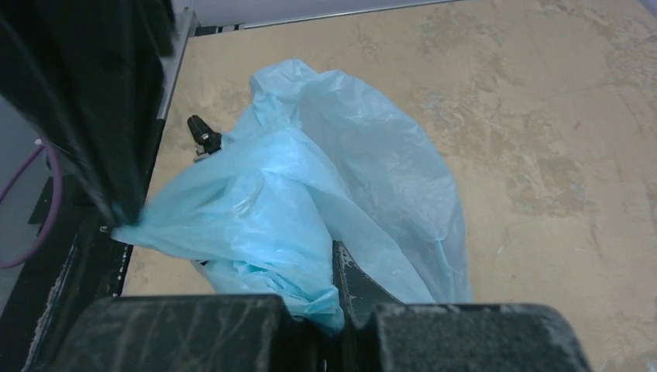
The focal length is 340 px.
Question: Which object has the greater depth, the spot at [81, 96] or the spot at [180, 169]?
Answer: spot at [180, 169]

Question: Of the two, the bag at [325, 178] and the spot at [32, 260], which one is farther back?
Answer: spot at [32, 260]

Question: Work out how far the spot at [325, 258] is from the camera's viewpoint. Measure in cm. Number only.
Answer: 10.6

